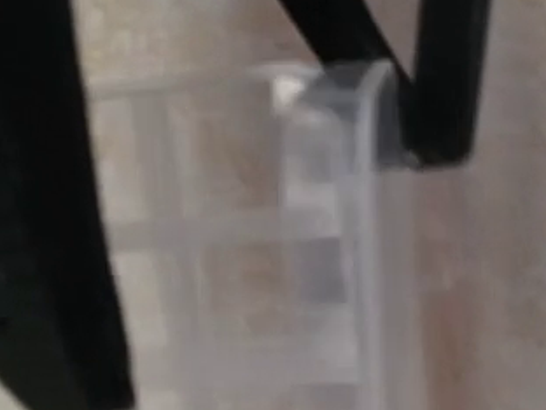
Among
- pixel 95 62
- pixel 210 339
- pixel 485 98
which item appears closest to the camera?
pixel 210 339

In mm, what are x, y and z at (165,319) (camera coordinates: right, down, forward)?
(-32, 33, 260)

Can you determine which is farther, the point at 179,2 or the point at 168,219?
the point at 179,2

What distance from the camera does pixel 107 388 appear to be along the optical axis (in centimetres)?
10.0

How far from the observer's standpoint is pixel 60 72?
8.2 centimetres

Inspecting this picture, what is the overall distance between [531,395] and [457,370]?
2.6 cm

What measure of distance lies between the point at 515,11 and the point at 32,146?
280mm

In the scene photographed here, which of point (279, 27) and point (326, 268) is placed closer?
point (326, 268)

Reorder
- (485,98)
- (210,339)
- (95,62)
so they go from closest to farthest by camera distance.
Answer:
(210,339)
(95,62)
(485,98)

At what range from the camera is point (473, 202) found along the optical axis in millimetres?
293

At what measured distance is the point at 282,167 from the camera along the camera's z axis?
27.9 centimetres

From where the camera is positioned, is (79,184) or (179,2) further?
(179,2)

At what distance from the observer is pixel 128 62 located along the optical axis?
286mm

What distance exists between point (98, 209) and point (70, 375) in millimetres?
21

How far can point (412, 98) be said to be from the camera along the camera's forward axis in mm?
172

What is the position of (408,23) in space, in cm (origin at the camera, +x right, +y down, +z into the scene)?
(4.8, -6.5, 31.6)

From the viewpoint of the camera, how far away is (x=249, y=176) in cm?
28.0

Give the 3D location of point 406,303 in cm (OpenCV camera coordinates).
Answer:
(4.1, 3.1, 27.3)

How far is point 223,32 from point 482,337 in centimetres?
13.1

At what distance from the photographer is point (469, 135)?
17.0cm

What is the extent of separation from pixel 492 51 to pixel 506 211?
6.3 centimetres

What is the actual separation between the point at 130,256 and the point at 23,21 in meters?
0.189

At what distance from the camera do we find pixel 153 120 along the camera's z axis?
0.280m
